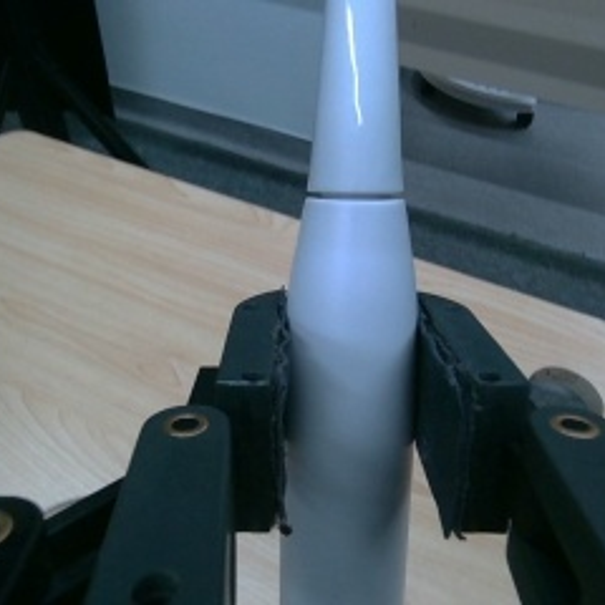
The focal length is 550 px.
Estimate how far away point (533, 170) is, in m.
1.504
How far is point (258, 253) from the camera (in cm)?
43.9
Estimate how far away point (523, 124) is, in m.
1.661
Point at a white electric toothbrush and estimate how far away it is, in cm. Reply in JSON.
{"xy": [354, 306], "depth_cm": 8.7}
